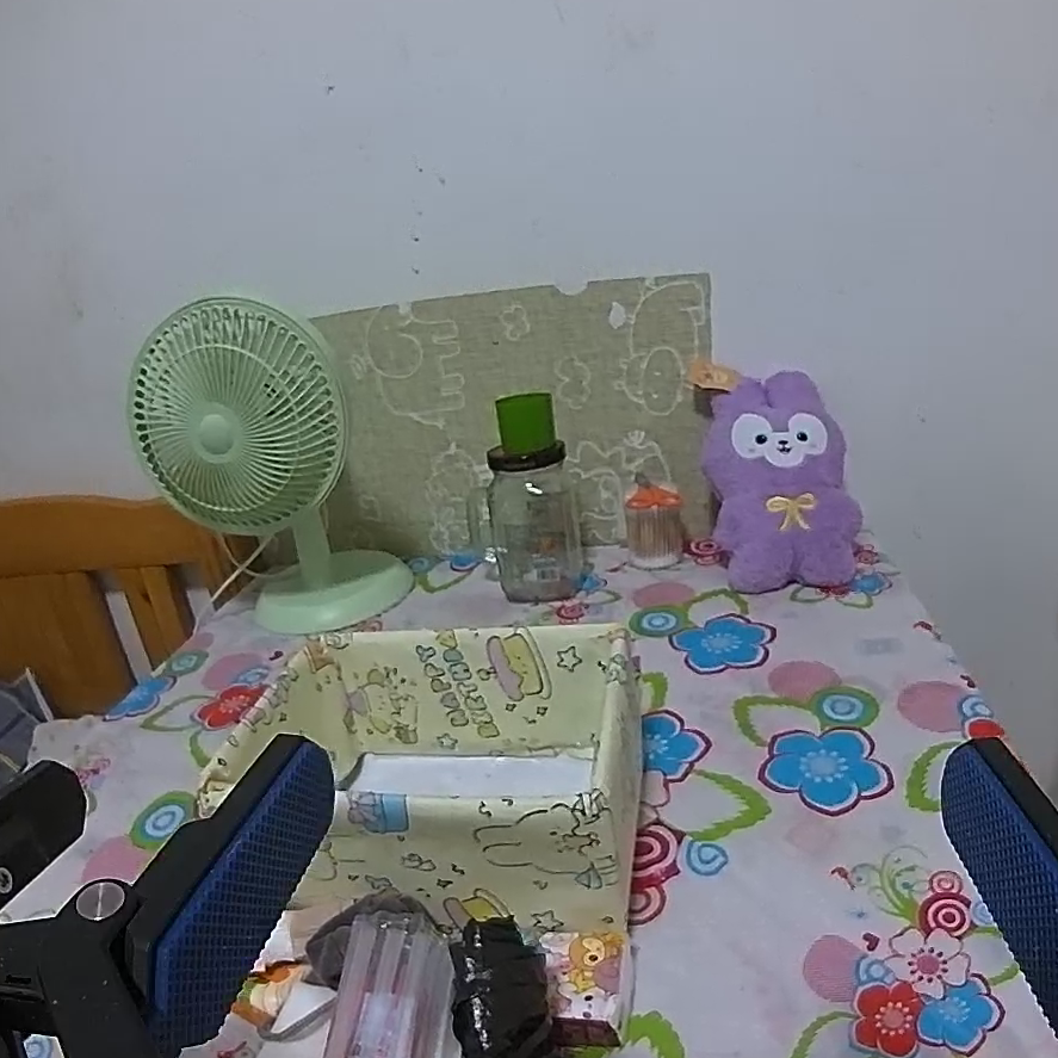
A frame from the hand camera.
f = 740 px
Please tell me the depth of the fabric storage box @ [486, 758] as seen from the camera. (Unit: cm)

approx. 44.1 centimetres

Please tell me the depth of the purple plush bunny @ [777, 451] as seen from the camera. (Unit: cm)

approx. 67.5 centimetres

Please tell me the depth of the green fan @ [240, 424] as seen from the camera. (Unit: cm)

approx. 54.5 centimetres

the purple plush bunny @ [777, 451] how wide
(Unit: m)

approx. 0.121 metres

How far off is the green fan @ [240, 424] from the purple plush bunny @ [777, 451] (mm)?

approx. 479 millimetres

